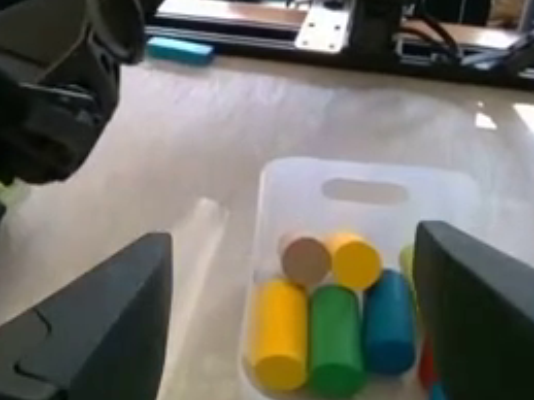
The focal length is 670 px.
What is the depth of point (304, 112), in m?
0.664
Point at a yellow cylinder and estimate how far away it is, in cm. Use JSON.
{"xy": [277, 343], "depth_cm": 37.1}
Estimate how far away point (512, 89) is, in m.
0.708
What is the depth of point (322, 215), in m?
0.445
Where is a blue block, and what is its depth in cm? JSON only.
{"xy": [172, 50], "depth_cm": 75.2}
